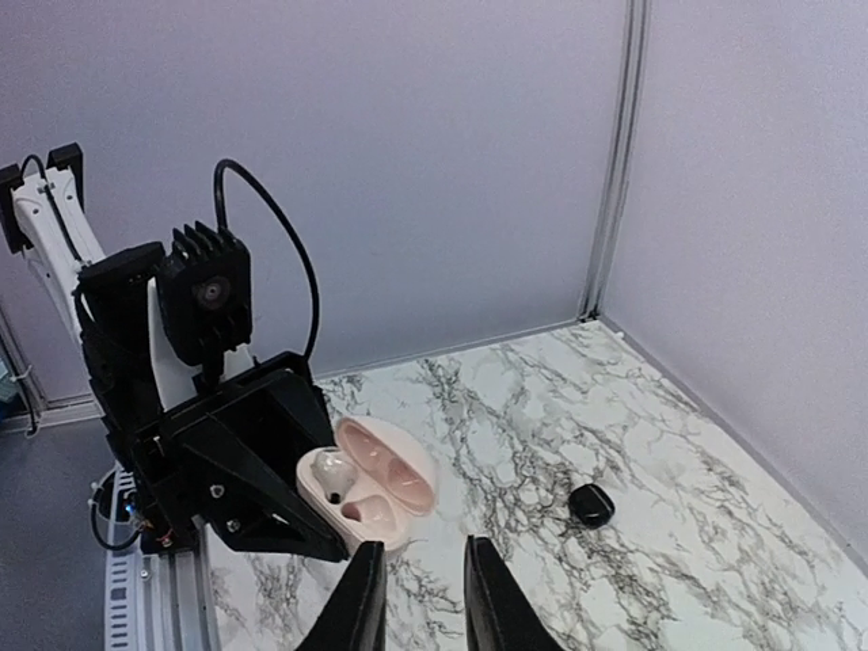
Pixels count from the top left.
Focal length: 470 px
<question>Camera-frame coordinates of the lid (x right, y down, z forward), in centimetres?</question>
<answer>(-1.3, 4.3, 15.8)</answer>
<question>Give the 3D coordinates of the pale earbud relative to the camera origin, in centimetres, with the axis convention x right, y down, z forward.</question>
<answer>(-3.1, 5.3, 15.8)</answer>
